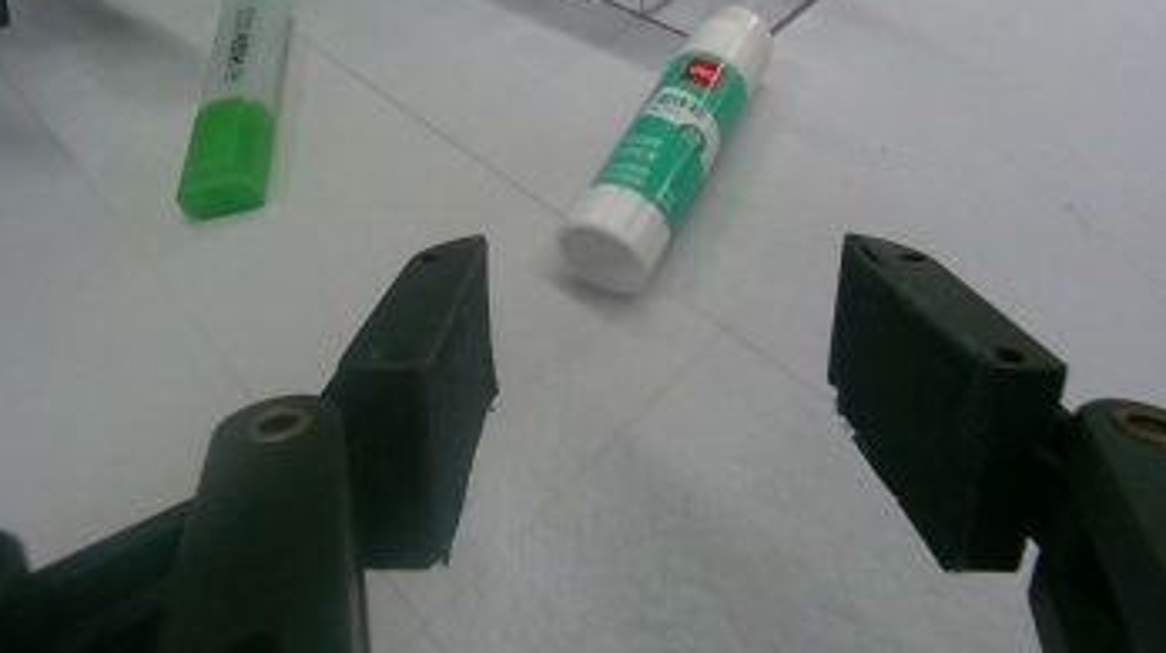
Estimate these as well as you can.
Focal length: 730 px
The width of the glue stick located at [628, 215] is 23 mm.
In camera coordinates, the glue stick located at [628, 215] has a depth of 173 mm.
